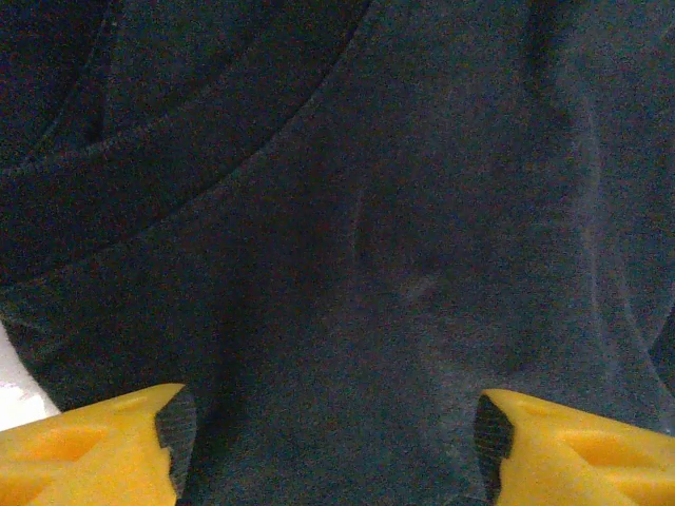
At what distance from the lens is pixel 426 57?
12.4cm

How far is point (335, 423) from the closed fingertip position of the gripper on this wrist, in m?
0.043

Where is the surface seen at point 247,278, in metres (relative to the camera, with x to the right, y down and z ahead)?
(-0.024, 0.006, 0.118)

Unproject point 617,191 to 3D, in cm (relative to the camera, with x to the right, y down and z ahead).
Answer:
(12.0, -2.7, 17.2)

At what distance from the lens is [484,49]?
13.1 centimetres

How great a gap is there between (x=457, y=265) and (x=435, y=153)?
3.8 centimetres

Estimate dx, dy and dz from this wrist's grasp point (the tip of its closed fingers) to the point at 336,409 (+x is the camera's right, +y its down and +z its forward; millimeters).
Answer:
(1, 14, 38)

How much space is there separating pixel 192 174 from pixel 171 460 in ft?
0.216

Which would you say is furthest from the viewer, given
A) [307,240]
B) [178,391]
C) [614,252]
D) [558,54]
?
[614,252]

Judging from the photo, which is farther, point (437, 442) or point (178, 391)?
point (437, 442)

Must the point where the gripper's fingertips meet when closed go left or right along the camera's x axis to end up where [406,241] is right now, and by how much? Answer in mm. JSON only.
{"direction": "right", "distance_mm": 24}

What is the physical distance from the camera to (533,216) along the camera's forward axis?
0.147 metres

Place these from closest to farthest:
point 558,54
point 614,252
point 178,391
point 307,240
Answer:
point 178,391 → point 307,240 → point 558,54 → point 614,252

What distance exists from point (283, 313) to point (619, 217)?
0.494ft

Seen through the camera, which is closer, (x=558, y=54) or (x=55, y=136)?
(x=55, y=136)

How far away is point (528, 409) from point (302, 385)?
66 mm

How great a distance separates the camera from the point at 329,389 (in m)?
0.130

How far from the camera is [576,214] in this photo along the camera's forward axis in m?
0.151

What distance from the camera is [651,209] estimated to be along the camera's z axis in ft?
0.586

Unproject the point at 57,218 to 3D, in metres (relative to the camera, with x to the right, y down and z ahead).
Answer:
(-0.064, -0.009, 0.096)

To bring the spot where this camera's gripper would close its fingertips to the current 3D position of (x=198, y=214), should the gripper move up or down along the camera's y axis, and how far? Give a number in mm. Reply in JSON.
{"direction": "up", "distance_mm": 45}

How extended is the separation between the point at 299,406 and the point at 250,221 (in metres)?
0.058

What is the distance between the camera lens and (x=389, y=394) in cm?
14.0

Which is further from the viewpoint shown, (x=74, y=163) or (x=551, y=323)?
(x=551, y=323)

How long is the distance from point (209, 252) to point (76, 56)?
55 mm

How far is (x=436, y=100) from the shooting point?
0.423 feet

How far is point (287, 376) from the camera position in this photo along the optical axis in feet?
0.403
